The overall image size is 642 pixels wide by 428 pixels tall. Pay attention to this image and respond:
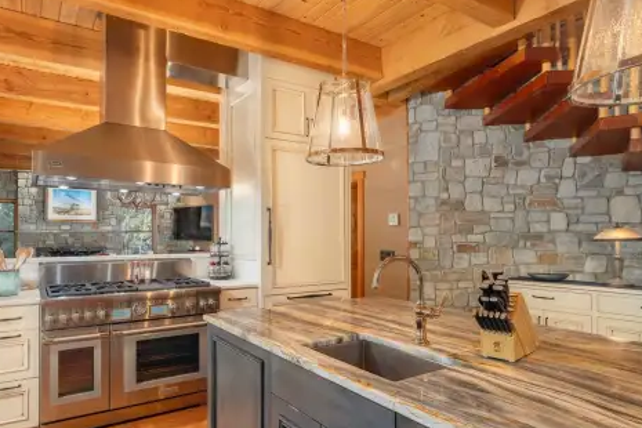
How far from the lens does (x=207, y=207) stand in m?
6.92

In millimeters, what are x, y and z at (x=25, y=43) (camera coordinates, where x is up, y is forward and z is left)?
(1215, 2918, 2108)

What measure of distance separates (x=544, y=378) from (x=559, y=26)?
3.04 m

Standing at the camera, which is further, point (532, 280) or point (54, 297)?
point (532, 280)

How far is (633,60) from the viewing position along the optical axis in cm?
122

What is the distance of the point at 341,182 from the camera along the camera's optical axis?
147 inches

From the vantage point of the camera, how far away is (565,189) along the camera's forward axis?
13.4 feet

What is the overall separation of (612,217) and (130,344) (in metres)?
3.96

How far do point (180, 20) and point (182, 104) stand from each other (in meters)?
2.50

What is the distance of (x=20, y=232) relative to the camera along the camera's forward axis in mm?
7669

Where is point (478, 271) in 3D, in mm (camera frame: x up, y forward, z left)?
(-582, 4425, -1539)

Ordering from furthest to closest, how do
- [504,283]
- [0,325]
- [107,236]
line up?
[107,236] → [0,325] → [504,283]

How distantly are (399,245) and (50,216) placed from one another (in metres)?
6.89

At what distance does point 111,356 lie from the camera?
2.65 metres

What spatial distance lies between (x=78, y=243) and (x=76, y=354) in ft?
21.3

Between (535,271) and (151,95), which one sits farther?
(535,271)

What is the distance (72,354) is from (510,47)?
3.82m

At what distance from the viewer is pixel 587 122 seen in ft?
11.6

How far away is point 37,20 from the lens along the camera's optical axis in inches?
117

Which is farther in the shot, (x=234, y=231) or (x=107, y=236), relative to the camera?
(x=107, y=236)

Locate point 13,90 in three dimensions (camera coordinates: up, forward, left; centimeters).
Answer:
(114, 372, 283)

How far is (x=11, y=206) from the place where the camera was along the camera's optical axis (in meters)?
7.77

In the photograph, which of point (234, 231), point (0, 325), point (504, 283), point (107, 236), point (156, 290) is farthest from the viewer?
point (107, 236)
